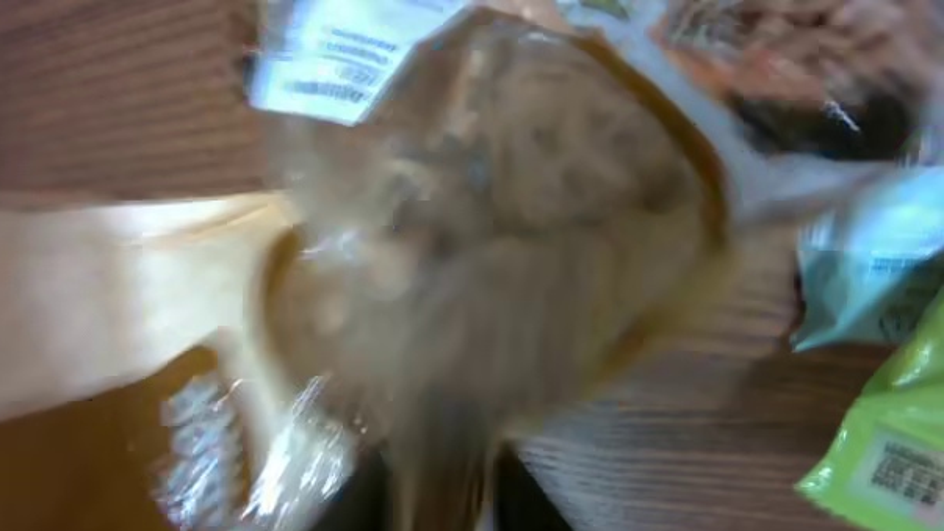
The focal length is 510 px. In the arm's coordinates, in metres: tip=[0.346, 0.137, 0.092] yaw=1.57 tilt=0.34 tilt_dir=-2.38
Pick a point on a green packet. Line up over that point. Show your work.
Green packet: pixel (882, 455)
Where the gripper would land: (499, 330)
Gap right in the image ≈ 0.092 m
Gap up in the image ≈ -0.006 m
Image right, in the arm's axes = (cos(yaw), sin(yaw)) = (cos(1.57), sin(1.57)) = (0.001, 1.000)
Image up, in the arm's axes = (-sin(yaw), cos(yaw)) = (-1.000, 0.001)
Move = gap right × image right + gap up × image up = 0.092 × (0.001, 1.000) + (-0.006) × (-1.000, 0.001) = (0.006, 0.092) m
Target = tip + move = (0.346, 0.137) + (0.006, 0.092) = (0.352, 0.229) m
Length of the move = √(0.006² + 0.092²) = 0.092 m
Lined up before moving (within 0.02 m)? 0.092 ≥ 0.02, so no
